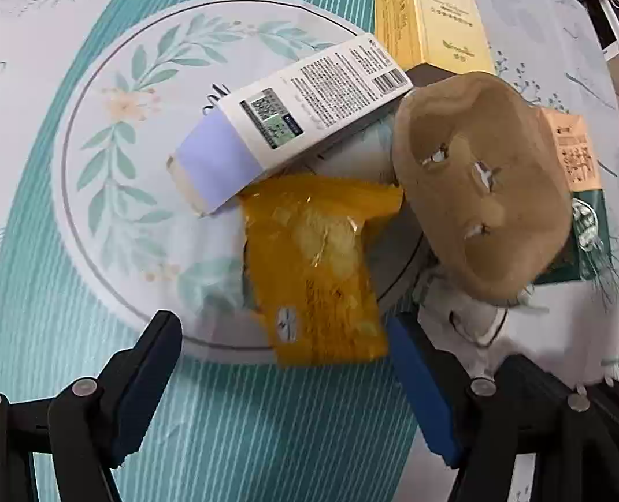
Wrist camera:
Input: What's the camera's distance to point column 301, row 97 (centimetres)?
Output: Estimated at 14.9 cm.
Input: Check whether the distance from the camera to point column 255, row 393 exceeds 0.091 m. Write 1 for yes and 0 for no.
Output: 1
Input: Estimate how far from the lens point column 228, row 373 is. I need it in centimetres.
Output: I'd estimate 16.6 cm.
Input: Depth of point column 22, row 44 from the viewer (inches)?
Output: Point column 22, row 44 sits about 5.8 in away.
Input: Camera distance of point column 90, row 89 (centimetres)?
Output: It's roughly 16.0 cm from the lens.
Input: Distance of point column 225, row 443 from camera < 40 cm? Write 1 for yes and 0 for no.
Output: 1
